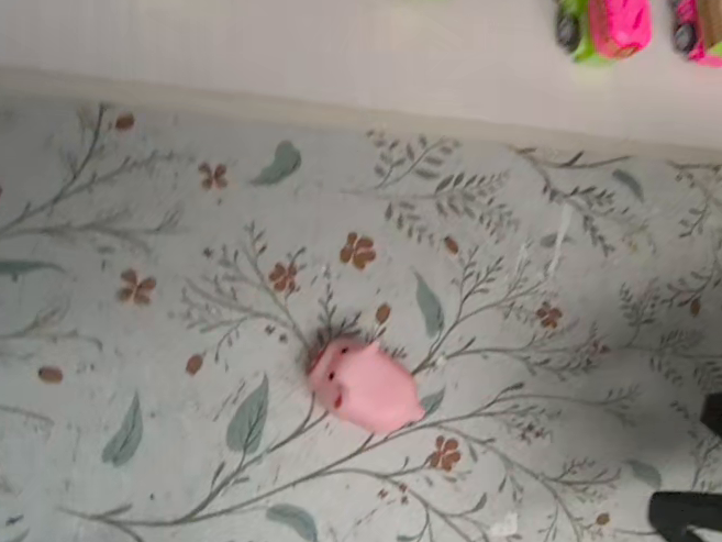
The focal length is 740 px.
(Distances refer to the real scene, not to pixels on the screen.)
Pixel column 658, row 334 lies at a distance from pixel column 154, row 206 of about 0.263 metres.
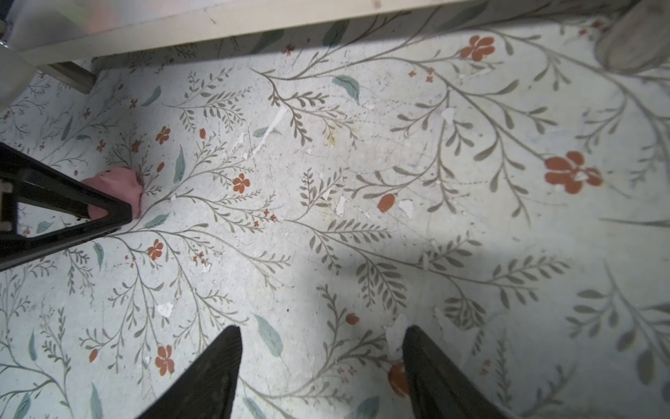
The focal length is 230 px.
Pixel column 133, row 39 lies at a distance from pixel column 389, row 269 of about 0.203 metres.
